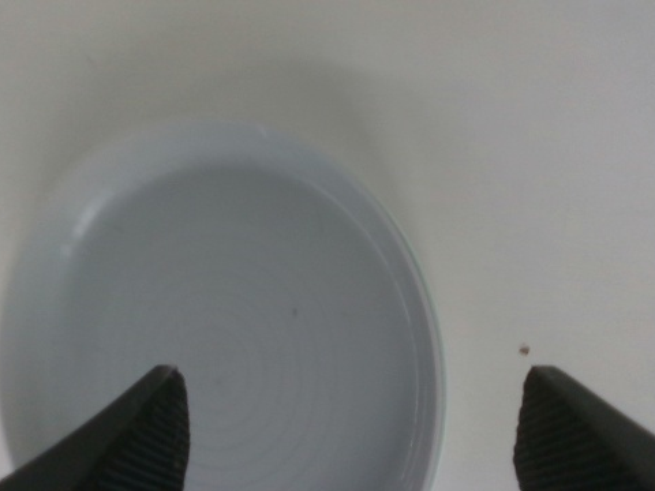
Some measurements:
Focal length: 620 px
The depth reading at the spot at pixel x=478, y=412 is 21.6 centimetres.
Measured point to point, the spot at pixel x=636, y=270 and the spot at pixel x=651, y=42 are 7.5 centimetres apart.
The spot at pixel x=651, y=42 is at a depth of 20.4 centimetres.
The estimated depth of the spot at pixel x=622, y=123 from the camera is 20.5 centimetres.
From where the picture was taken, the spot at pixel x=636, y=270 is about 20.1 centimetres away.
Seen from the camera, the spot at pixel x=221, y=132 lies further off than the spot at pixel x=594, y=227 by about 3.1 centimetres.
